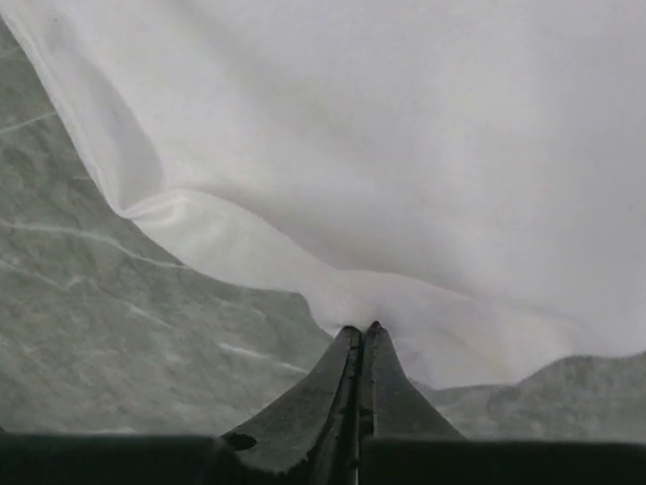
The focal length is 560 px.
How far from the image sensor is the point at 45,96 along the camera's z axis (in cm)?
21.3

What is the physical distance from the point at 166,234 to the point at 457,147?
119mm

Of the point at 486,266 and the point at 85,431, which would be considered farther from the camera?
the point at 85,431

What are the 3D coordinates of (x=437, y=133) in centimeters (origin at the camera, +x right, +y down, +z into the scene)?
(4.3, -4.0, 20.6)

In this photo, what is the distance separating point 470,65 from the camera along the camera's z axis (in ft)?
0.630

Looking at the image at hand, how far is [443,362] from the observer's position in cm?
25.9

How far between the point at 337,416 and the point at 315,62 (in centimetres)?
14.0

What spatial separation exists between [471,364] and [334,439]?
0.196 metres

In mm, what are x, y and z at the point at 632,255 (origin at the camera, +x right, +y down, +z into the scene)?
(134, 5, 228)

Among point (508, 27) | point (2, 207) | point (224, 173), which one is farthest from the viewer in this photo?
point (2, 207)

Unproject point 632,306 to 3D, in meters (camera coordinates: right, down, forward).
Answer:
(0.144, 0.029, 0.243)

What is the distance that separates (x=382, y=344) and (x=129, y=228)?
5.93 inches

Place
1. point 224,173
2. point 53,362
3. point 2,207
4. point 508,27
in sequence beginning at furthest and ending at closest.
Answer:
point 53,362 > point 2,207 > point 224,173 > point 508,27

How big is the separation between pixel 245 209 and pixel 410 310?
0.289 ft

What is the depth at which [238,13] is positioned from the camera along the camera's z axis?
188 mm

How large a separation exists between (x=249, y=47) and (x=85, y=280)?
0.132m

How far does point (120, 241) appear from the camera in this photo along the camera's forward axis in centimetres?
24.4

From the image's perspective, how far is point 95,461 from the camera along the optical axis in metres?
0.034

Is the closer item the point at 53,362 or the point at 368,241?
the point at 368,241

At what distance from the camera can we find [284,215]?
0.227m

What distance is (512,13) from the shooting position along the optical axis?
0.597 ft

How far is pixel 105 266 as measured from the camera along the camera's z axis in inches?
9.92

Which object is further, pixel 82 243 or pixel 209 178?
pixel 82 243
